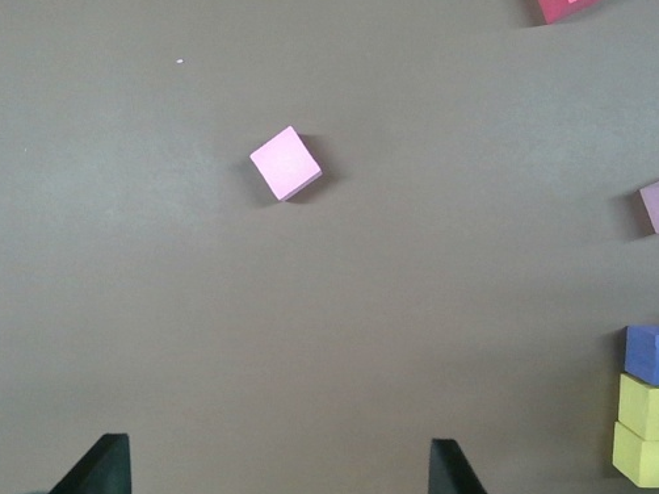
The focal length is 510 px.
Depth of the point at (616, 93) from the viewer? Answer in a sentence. The distance from the camera to the point at (616, 93) is 63.4 cm.
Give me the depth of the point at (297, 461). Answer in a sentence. From the viewpoint of this photo, the point at (297, 461) is 67.1 cm away.
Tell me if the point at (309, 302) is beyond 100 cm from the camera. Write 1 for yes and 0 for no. 0
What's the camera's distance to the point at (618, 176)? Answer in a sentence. The point at (618, 176) sits 63.9 cm from the camera.
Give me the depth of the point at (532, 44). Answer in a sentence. The camera is separated from the point at (532, 44) by 63.3 cm.
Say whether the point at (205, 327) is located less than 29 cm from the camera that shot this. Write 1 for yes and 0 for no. 0
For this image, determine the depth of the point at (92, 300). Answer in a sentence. The point at (92, 300) lies at roughly 66.6 cm from the camera.
